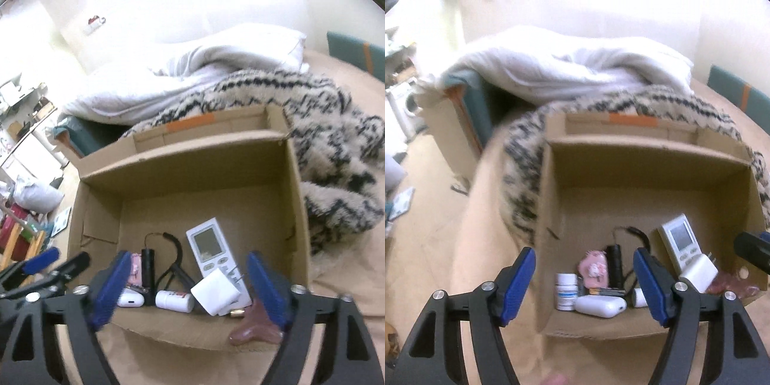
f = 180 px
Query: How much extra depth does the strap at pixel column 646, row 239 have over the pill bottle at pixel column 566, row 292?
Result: 4.5 centimetres
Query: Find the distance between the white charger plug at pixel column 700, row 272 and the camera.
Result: 17.4 centimetres
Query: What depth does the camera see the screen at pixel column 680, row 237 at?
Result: 22.0 centimetres
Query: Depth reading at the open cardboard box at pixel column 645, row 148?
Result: 18.1 centimetres
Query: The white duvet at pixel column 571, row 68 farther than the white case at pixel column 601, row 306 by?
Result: 29.2 centimetres
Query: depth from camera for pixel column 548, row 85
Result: 43.0 centimetres
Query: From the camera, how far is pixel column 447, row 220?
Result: 84.3 centimetres
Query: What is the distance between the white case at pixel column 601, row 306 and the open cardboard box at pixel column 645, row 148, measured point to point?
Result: 17.5 centimetres
